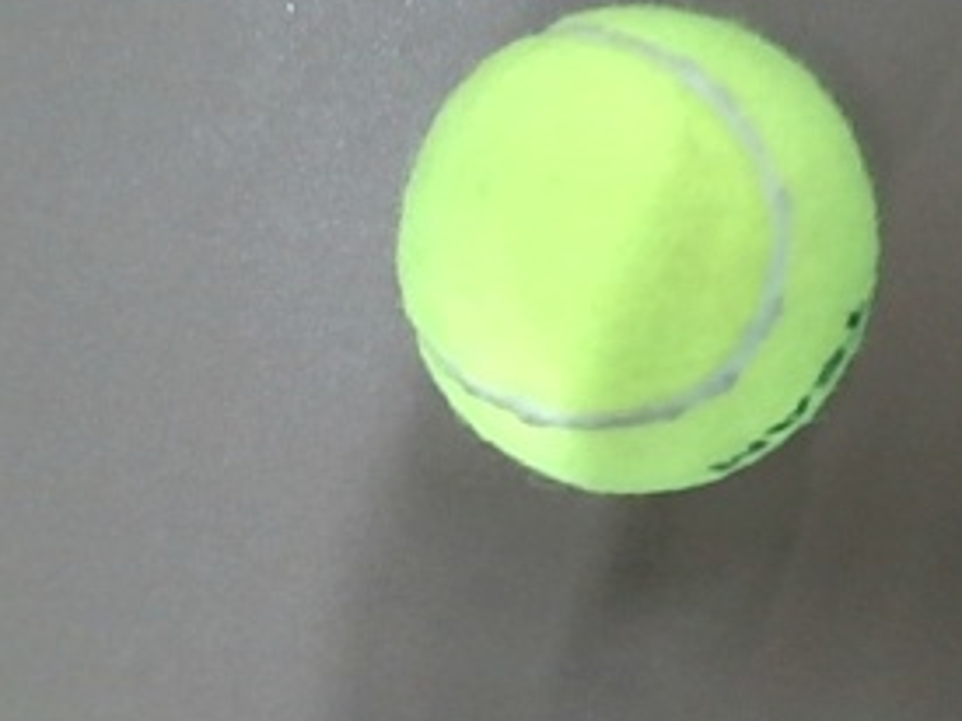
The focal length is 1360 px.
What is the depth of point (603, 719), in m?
0.23
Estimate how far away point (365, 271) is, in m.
0.22
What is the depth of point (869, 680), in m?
0.22
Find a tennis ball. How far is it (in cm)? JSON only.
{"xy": [638, 250], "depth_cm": 16.9}
